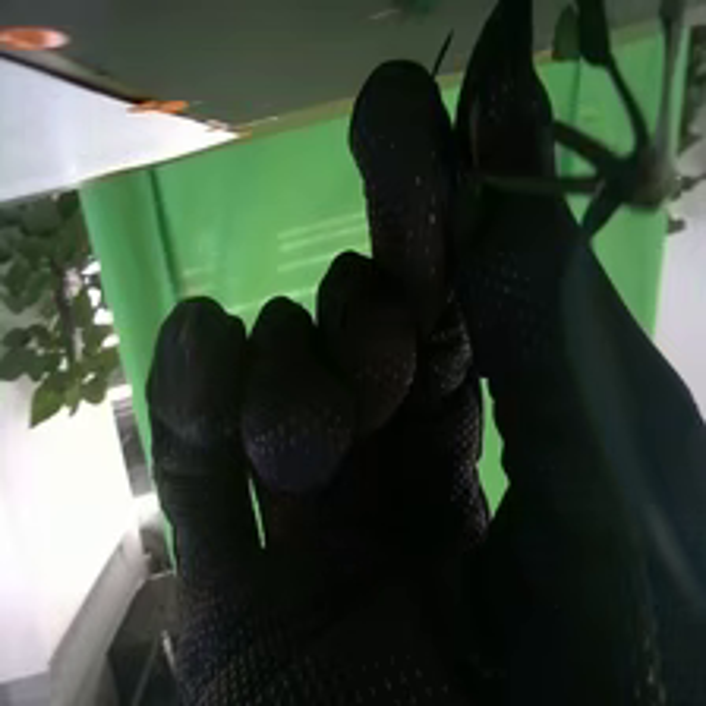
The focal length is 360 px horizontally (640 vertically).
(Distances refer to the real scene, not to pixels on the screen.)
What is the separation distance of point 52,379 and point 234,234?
7.329ft

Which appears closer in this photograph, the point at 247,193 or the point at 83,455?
the point at 247,193

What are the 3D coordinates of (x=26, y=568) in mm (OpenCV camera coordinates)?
(-2374, 886, 2548)

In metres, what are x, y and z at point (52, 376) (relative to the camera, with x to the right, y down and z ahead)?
(-2.194, 0.107, 2.542)

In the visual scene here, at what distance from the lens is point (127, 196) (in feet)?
3.961

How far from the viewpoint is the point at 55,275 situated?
247.9cm

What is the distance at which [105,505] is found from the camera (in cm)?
330.4

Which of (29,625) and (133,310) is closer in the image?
(133,310)

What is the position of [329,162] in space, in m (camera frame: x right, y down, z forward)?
(-0.092, -0.361, 1.215)

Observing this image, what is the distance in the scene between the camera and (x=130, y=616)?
3.459 metres

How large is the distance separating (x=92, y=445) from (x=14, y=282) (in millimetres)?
1104

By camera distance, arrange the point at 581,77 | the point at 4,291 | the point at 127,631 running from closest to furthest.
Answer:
the point at 581,77 < the point at 4,291 < the point at 127,631

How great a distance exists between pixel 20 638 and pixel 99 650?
66.0cm

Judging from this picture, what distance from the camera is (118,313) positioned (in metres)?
1.255

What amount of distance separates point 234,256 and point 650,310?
145.7 cm

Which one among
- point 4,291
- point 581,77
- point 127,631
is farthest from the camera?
point 127,631

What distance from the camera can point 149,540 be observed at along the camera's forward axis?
380.4cm

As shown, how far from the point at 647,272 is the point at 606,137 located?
0.320 metres

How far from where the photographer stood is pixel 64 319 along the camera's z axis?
2.552 metres

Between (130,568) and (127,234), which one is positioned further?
(130,568)

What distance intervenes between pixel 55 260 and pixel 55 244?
0.079 m

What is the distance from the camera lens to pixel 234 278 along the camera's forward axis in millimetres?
1263

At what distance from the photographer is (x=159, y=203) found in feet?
4.011
